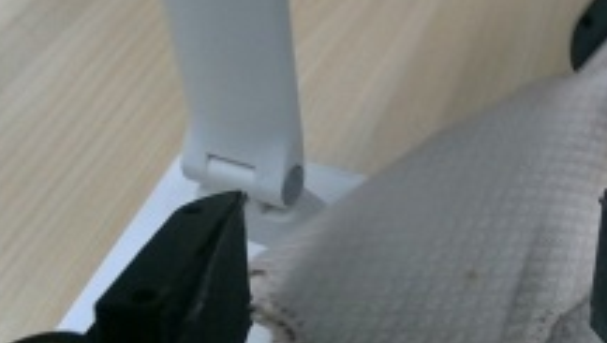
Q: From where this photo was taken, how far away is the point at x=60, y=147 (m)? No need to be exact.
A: 0.29m
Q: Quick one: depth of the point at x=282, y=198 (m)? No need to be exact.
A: 0.19m
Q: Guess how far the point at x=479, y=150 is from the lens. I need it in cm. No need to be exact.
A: 13cm
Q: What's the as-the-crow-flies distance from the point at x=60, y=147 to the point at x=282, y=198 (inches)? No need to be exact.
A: 6in
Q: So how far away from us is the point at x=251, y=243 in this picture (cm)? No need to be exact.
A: 21cm
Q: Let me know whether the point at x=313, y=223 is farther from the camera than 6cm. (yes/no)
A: yes
